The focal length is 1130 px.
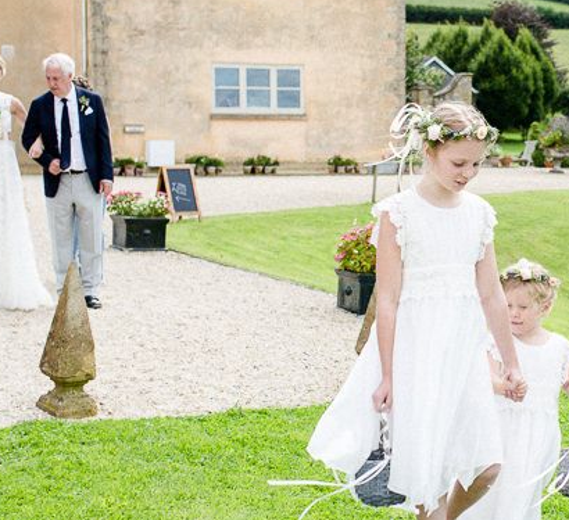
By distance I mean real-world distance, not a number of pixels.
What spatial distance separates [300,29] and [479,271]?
26394mm

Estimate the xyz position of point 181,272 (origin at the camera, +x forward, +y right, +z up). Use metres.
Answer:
(13.82, -1.26, -0.15)

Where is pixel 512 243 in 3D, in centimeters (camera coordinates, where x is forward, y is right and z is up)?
(1893, 379, 28)

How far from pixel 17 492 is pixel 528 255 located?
13997 millimetres

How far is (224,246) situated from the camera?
16.6 meters

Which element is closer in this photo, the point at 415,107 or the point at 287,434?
the point at 415,107

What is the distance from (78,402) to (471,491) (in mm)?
3385

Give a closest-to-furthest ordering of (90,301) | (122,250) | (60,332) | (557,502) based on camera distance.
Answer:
(557,502)
(60,332)
(90,301)
(122,250)

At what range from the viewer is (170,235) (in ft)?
56.5

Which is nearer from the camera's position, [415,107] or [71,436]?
[415,107]

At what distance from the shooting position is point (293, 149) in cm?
3024

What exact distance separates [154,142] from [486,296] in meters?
24.4

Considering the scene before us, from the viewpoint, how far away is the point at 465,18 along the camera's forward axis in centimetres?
7602

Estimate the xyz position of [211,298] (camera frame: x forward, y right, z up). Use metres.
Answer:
(11.98, -0.77, -0.41)

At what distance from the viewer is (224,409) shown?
7478mm

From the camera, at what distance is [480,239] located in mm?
4294

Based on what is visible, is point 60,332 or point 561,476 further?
point 60,332

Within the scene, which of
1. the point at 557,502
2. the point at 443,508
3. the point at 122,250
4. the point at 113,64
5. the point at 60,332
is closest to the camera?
the point at 443,508

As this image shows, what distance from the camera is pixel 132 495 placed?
5626 mm

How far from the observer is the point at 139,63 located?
28331 mm

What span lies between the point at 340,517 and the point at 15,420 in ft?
8.29

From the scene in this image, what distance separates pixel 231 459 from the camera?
627 cm

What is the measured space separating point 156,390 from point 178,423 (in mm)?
1077
